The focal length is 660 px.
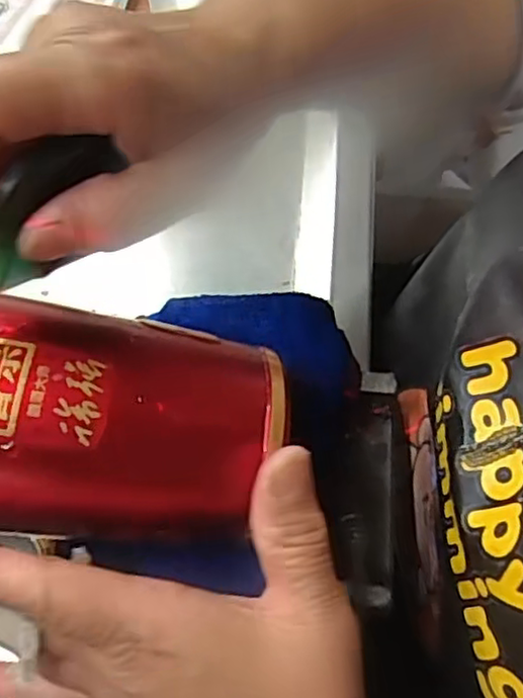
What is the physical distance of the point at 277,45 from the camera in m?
0.220

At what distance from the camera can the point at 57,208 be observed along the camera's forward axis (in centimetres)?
19.2

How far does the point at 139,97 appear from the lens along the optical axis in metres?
0.177

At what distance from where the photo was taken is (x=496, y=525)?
0.748 feet

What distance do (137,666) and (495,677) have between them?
121mm

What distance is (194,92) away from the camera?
0.188m

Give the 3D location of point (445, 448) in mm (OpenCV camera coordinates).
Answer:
(69, 36, 256)

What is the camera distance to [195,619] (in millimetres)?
211

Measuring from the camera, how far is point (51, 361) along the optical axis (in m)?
0.218

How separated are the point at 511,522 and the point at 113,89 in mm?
181

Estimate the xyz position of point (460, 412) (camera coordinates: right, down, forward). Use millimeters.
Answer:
(73, 22, 251)

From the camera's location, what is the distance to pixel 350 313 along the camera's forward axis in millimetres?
394

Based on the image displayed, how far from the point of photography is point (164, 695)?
20.8cm

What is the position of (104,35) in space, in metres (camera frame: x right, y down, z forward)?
(-0.043, -0.087, 0.175)
